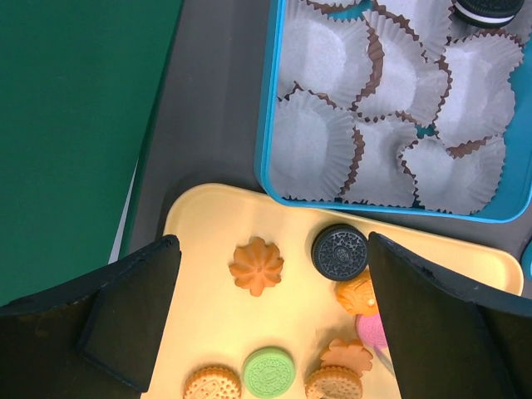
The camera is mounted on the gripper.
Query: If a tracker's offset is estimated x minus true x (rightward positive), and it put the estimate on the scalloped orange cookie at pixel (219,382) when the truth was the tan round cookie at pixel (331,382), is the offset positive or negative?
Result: Negative.
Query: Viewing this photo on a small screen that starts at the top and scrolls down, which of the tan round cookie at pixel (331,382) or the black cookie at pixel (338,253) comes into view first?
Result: The black cookie.
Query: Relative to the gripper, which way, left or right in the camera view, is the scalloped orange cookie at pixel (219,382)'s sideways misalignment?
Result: Left.
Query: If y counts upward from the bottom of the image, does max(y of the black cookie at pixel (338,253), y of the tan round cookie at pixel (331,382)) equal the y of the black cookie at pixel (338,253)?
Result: Yes.
